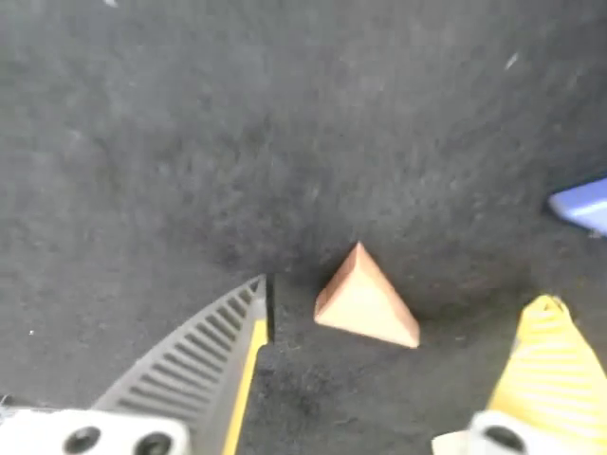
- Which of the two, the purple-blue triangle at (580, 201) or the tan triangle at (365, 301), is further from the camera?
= tan triangle
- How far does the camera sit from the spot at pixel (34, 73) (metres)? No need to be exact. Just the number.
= 0.10
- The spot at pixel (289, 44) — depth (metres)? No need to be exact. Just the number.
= 0.09
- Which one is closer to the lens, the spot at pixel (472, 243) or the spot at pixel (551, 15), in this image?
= spot at pixel (551, 15)
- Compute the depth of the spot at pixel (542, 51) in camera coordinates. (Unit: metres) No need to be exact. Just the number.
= 0.08
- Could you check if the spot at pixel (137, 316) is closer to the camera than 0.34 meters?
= Yes
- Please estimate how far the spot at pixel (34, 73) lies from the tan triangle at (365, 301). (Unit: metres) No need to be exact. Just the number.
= 0.10
